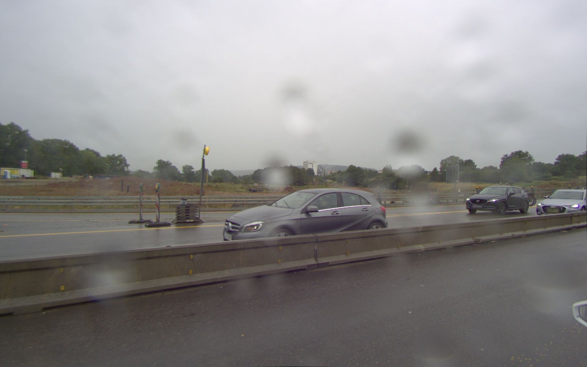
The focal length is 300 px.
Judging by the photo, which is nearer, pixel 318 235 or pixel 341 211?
pixel 318 235

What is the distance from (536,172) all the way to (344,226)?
47.5 feet

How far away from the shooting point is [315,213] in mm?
6717

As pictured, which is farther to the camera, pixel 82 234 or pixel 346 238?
pixel 82 234

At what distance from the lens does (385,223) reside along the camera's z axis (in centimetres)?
787

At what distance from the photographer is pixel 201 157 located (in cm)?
1225

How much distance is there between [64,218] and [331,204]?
11376 millimetres

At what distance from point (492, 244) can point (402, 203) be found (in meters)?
15.6

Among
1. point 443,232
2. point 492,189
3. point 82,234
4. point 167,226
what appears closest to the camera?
point 443,232

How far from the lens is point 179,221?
1159cm

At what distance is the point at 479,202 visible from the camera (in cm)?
1768

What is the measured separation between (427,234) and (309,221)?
9.90 feet

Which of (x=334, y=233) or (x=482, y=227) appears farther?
(x=482, y=227)

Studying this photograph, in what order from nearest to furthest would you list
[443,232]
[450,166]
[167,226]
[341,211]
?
1. [341,211]
2. [443,232]
3. [167,226]
4. [450,166]

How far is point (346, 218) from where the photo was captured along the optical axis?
7.07m

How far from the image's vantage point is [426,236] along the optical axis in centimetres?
735

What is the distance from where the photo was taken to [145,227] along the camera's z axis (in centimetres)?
1003

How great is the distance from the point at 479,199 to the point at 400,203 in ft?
21.6

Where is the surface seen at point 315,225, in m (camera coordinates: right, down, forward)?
(0.43, 0.85, 6.67)

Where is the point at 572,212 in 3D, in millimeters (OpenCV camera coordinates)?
(11071, 1027, 12031)

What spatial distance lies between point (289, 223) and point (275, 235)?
0.38 metres

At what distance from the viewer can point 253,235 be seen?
21.5 feet

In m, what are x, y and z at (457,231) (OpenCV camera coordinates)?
(4.29, 1.15, 8.00)
